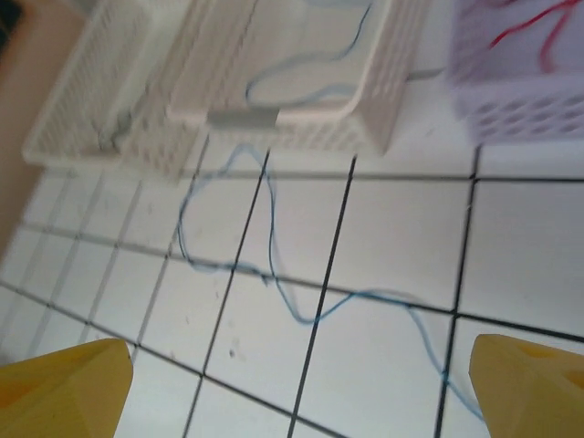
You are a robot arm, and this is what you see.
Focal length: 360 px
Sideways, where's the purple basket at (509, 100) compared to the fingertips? right by 123 mm
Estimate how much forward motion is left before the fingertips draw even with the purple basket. 149 mm
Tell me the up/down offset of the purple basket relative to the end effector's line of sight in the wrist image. up by 43 mm
